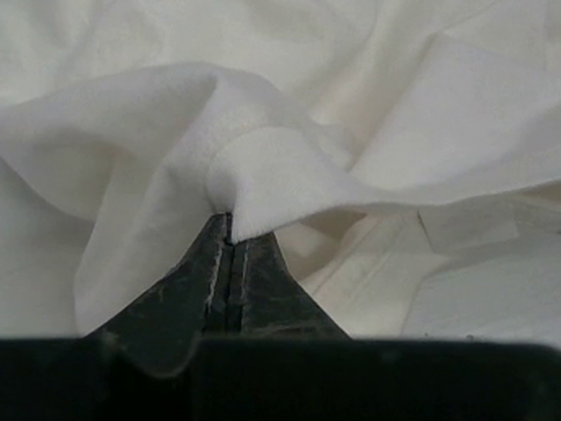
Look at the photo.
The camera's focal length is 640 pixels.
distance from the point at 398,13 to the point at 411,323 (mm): 122
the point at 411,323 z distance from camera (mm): 249
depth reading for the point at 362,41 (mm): 246
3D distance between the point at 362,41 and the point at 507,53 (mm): 58
